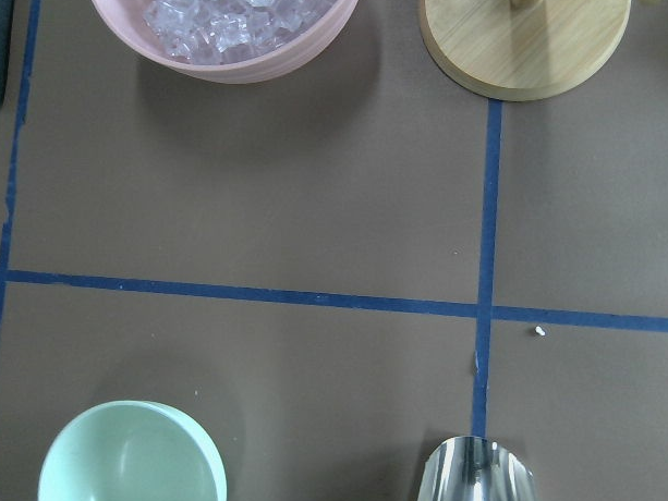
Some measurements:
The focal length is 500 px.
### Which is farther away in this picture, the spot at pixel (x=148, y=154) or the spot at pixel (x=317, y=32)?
spot at pixel (x=148, y=154)

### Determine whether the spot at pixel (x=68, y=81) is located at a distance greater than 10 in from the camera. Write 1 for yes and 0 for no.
1

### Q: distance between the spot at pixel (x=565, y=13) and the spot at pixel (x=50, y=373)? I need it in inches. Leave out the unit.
19.2

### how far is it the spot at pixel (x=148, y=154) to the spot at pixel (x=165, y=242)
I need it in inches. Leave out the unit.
3.0

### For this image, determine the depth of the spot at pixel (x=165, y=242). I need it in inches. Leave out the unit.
16.2

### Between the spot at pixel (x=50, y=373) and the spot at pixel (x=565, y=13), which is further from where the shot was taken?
spot at pixel (x=50, y=373)

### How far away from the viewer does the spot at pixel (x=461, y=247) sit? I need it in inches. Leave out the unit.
14.7

